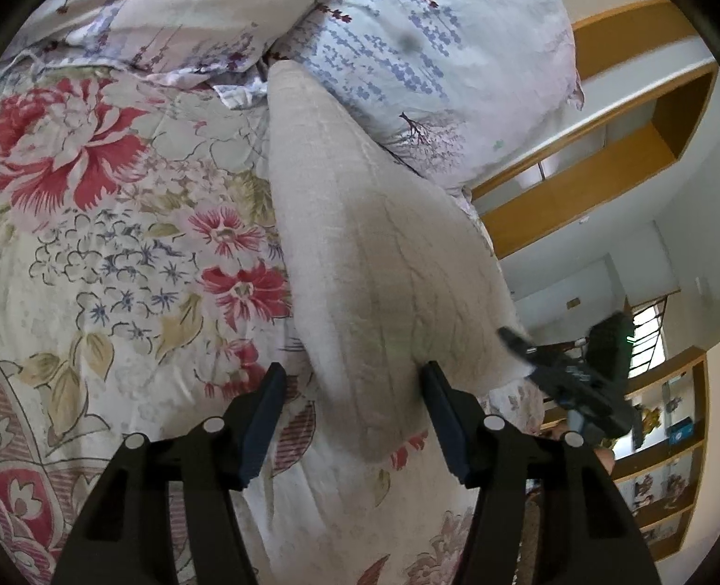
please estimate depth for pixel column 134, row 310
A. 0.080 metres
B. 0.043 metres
A. 0.080 metres
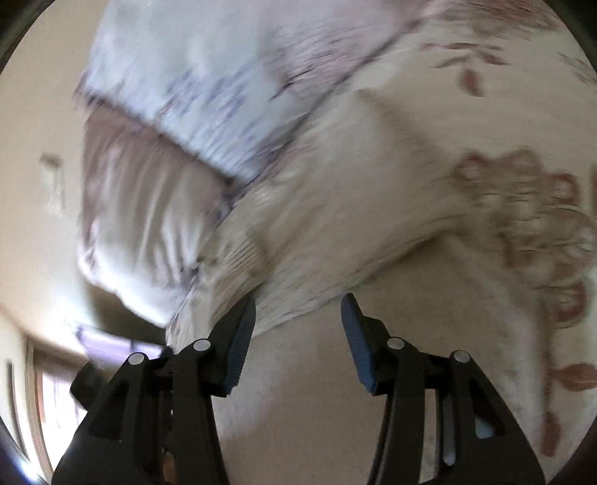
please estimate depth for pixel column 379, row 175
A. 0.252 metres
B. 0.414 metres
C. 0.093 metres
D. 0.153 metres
D. 0.153 metres
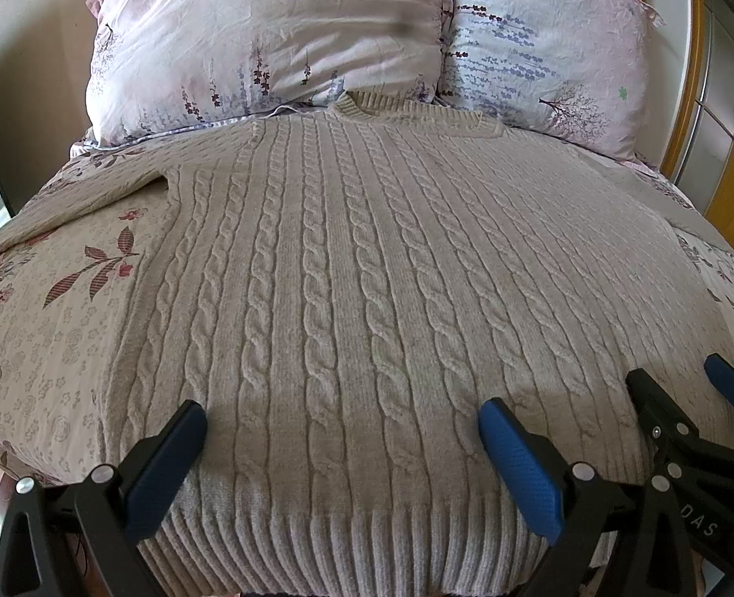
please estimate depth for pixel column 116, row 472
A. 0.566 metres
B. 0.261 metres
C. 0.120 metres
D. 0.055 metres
D. 0.055 metres
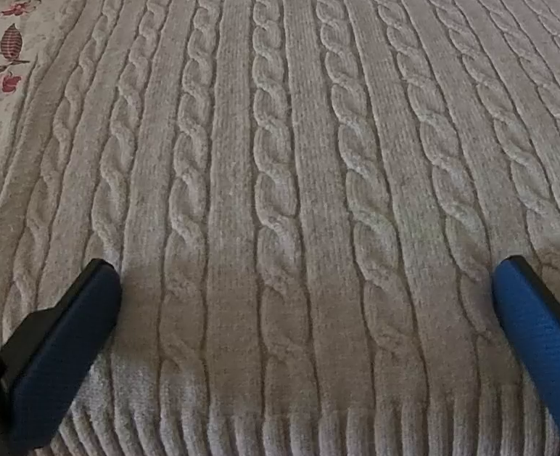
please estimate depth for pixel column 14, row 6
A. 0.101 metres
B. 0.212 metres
B. 0.212 metres
